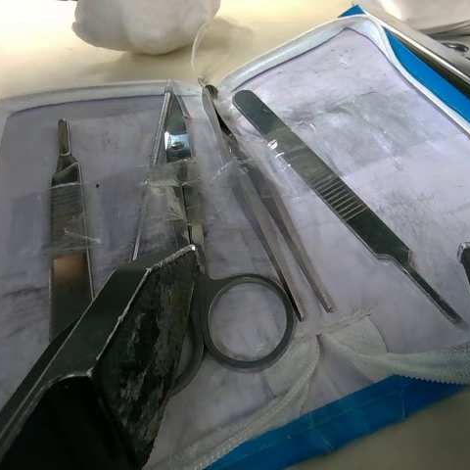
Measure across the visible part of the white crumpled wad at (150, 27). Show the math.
Actual size ≈ 7.2 cm
Edge pixels: (72, 27), (200, 27)
Size in the image = 200 - 72 = 128 px
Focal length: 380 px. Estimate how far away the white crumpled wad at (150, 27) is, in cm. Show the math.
Depth = focal length · actual size / size in the image = 380 · 7.2 / 128 = 21.4 cm
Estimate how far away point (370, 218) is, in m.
0.117
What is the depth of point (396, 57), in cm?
18.1
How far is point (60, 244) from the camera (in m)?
0.116
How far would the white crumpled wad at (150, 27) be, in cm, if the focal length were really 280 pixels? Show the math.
Depth = focal length · actual size / size in the image = 280 · 7.2 / 128 = 15.8 cm
